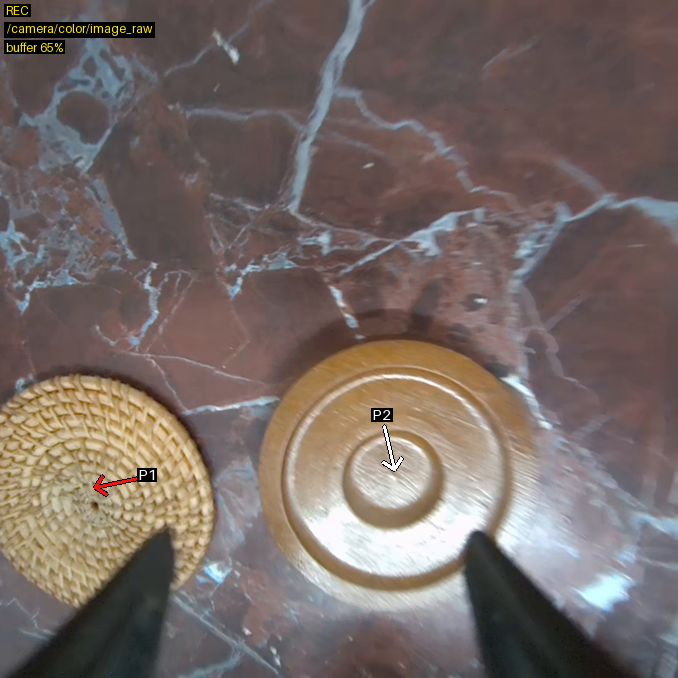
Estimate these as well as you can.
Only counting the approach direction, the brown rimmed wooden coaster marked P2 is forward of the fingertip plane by 2.1 in.
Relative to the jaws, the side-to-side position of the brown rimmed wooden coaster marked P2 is 1.2 in right.
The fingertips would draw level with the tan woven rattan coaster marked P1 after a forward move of 2.3 in.
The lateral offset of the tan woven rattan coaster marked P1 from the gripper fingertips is 3.8 in left.
